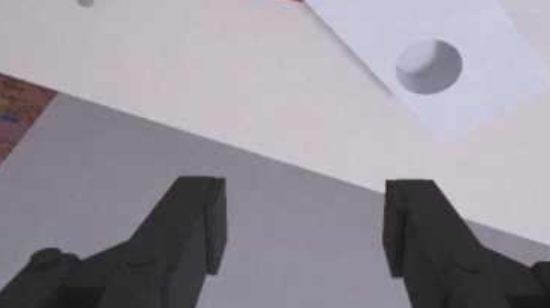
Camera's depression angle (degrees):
46
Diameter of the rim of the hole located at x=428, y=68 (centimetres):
4
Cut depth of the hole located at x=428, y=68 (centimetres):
2
